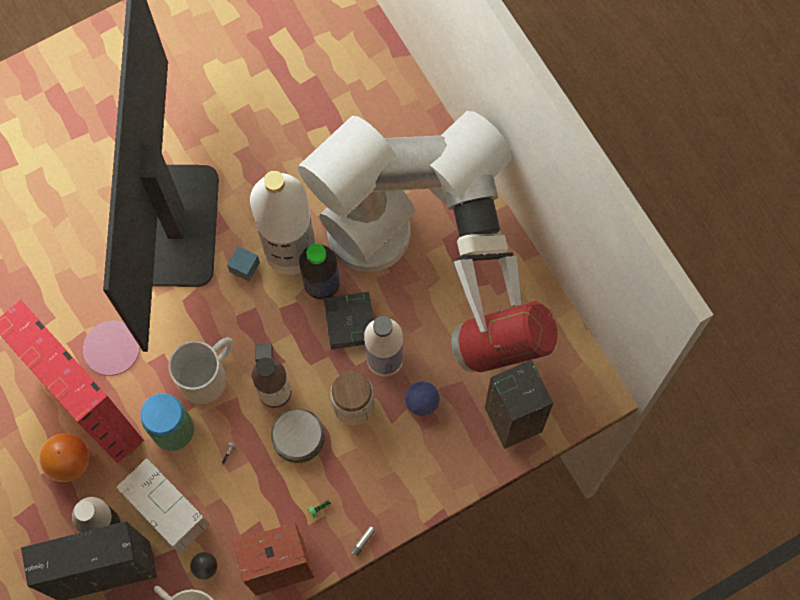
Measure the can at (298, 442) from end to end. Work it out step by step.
True span ≈ 8.7 cm
Endpoints: (298, 408), (298, 462)
Span in pixels = 462 − 408 = 54 px
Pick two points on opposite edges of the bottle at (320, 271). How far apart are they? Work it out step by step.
True span ≈ 5.8 cm
Endpoints: (302, 275), (337, 268)
Span in pixels = √((337 − 302)² + (275 − 268)²) = 36 px
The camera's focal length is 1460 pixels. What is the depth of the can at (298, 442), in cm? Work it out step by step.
Depth = focal length × true span / span in pixels = 1460 × 8.7 / 54 = 235.2 cm
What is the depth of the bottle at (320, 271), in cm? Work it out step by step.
Depth = focal length × true span / span in pixels = 1460 × 5.8 / 36 = 235.2 cm
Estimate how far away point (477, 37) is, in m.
2.169
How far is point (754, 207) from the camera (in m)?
3.355
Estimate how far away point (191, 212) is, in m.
2.489
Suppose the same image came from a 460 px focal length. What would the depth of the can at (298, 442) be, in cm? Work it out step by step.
Depth = focal length × true span / span in pixels = 460 × 8.7 / 54 = 74.1 cm
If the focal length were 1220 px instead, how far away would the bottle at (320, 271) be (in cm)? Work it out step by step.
Depth = focal length × true span / span in pixels = 1220 × 5.8 / 36 = 196.6 cm
